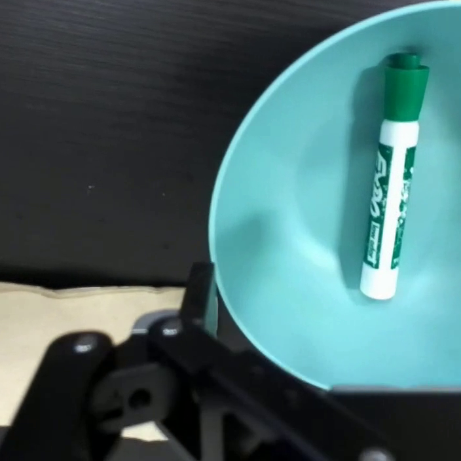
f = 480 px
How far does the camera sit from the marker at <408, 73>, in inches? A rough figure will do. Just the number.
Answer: 8
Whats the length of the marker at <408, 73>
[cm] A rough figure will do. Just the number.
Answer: 12
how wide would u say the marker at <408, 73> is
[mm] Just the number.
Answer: 16
